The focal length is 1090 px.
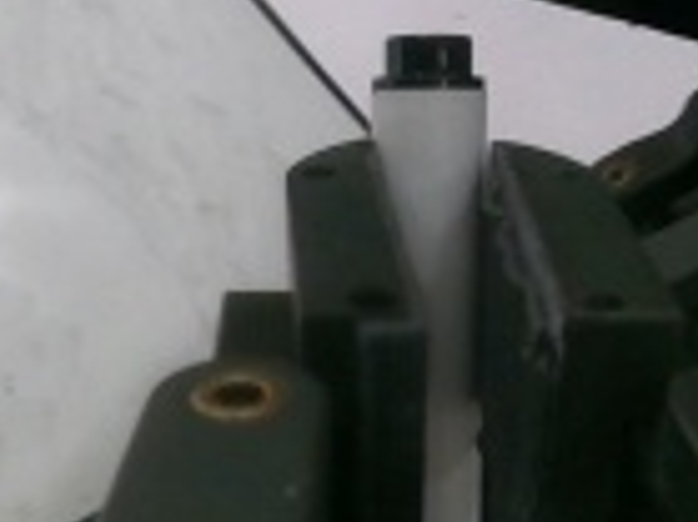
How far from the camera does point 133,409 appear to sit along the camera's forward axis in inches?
8.56

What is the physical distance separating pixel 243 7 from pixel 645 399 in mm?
211

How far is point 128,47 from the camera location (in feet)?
0.823

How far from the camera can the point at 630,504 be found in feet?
0.287

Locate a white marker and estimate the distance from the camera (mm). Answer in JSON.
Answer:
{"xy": [429, 117], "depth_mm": 107}

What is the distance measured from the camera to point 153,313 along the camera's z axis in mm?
229

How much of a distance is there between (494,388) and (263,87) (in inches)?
7.05

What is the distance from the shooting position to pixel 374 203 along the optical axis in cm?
10.4

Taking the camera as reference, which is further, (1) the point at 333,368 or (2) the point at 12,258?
(2) the point at 12,258

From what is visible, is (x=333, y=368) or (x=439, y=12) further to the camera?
(x=439, y=12)

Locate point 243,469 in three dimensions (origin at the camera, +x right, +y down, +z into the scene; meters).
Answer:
(-0.007, 0.014, 0.071)

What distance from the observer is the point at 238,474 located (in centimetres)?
7.0

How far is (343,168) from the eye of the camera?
0.364ft

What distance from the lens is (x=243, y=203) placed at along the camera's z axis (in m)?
0.253

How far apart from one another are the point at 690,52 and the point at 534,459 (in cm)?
37.2

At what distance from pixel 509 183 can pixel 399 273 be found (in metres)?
0.020

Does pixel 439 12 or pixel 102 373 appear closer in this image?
pixel 102 373

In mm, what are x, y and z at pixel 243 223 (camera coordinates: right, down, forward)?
(-24, -8, 251)
